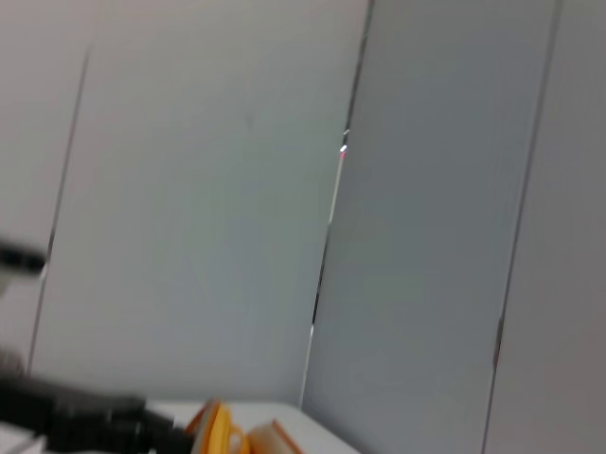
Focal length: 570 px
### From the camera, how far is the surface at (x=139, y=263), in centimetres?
86.6 centimetres.

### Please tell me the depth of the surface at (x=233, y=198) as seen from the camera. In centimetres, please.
Its depth is about 93.3 centimetres.

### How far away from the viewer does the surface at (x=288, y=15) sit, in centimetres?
About 94.6 centimetres from the camera.

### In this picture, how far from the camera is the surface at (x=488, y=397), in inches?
Roughly 28.1 inches from the viewpoint.

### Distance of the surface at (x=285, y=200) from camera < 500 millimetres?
No

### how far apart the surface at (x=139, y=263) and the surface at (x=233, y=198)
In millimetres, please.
About 180 millimetres.

